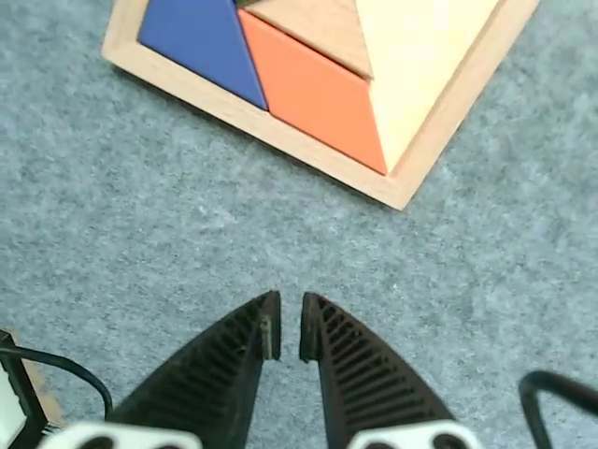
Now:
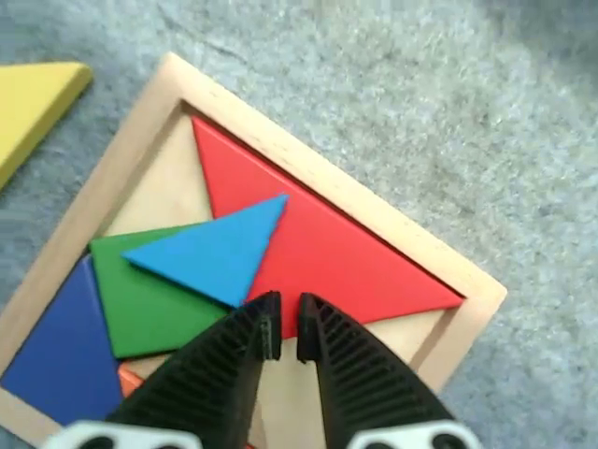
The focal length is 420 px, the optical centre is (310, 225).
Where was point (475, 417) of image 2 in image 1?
[573, 40]
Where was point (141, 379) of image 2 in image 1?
[263, 21]
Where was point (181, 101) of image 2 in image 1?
out of view
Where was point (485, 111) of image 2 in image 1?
out of view
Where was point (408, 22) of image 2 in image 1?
out of view
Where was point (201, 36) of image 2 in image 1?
out of view
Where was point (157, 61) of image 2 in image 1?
out of view
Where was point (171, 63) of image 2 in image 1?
out of view
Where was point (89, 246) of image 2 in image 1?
out of view
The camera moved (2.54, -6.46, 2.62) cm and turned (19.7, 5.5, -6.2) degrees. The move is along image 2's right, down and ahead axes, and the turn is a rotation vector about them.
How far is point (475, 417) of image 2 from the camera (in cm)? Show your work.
In image 1: (573, 40)
Lens distortion: small
Without the rotation = (573, 40) rotated by (-19.7, -5.5, 6.2) degrees = (512, 223)
Disparity in y = 223 - 417 = -194 px
Pixels from centre = 223 - 225 = -2 px
Depth = (focal length · move down - pixels from centre · move ahead) / disparity = (420 · (-6.46) - (-2) · 2.62) / (-194) = (-2713.2 - (-5.24)) / (-194) = -2707.96 / (-194) = 14.0 cm
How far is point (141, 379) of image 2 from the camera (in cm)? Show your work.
In image 1: (263, 21)
Lens distortion: small
Without the rotation = (263, 21) rotated by (-19.7, -5.5, 6.2) degrees = (241, 172)
Disparity in y = 172 - 379 = -207 px
Pixels from centre = 172 - 225 = -53 px
Depth = (focal length · move down - pixels from centre · move ahead) / disparity = (420 · (-6.46) - (-53) · 2.62) / (-207) = (-2713.2 - (-138.86)) / (-207) = -2574.34 / (-207) = 12.4 cm
